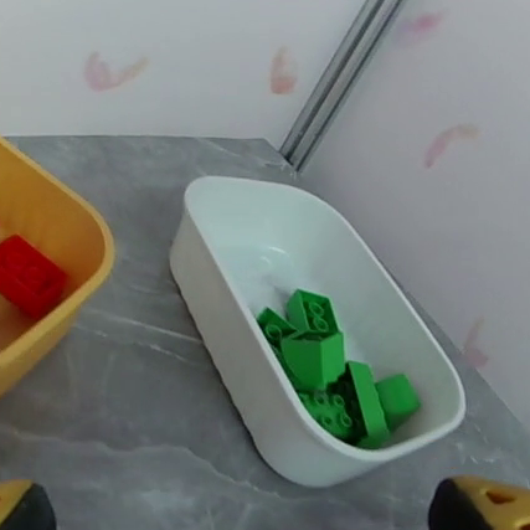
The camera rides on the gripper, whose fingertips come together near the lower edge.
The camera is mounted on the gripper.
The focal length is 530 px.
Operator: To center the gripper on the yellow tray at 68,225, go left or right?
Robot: Left.
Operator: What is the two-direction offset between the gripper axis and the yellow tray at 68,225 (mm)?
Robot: Left by 110mm, then down by 44mm.
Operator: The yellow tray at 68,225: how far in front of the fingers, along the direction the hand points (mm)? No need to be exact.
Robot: 227mm.
